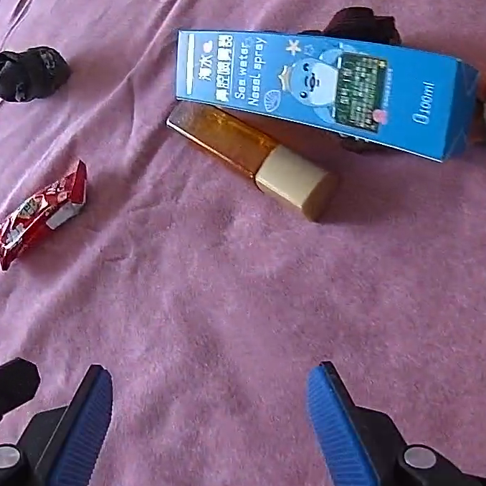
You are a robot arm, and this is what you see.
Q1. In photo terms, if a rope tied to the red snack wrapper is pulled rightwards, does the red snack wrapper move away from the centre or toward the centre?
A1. Toward the centre

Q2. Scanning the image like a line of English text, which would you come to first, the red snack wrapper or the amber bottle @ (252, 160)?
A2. The red snack wrapper

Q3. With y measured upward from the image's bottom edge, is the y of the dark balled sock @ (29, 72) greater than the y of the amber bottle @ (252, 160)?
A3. Yes

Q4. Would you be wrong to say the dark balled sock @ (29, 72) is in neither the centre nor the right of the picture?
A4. No

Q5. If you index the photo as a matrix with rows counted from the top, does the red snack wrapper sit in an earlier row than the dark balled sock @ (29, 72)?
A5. No

